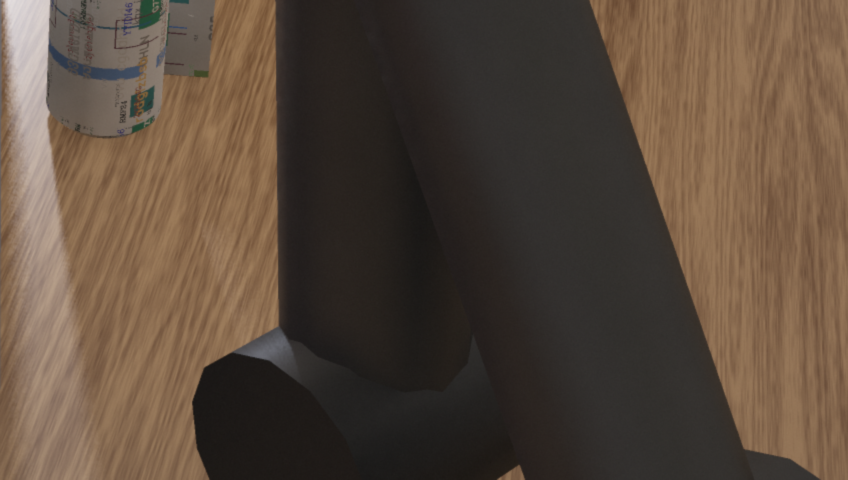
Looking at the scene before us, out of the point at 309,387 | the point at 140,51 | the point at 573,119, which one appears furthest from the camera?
the point at 140,51

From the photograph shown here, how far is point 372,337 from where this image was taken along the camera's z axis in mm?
906

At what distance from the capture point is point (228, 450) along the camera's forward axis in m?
0.960

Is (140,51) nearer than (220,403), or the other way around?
(220,403)

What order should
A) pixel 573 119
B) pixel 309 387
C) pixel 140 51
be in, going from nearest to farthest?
pixel 573 119 < pixel 309 387 < pixel 140 51

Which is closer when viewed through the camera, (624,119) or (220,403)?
(624,119)

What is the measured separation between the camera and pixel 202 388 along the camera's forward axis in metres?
0.956

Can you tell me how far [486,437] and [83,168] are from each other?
0.391 m

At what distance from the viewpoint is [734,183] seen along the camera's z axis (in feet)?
4.353

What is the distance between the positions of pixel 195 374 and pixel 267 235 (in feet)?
0.401

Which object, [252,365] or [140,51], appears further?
[140,51]

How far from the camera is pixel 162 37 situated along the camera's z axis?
1256 mm

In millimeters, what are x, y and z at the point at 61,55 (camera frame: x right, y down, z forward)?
(-200, -102, 1247)

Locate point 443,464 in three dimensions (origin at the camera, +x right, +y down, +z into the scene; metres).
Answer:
(0.008, 0.093, 0.934)

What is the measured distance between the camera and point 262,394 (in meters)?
0.926

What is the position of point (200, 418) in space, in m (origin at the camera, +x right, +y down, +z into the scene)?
(-0.096, 0.076, 0.966)

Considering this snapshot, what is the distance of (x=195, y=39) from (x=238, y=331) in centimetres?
23.1

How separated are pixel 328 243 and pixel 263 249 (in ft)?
1.100

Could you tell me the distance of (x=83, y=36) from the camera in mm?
1231

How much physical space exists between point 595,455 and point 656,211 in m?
0.092

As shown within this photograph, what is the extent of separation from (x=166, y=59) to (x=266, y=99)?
0.208 feet

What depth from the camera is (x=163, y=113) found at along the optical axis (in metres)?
1.305

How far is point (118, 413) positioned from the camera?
110.4 cm
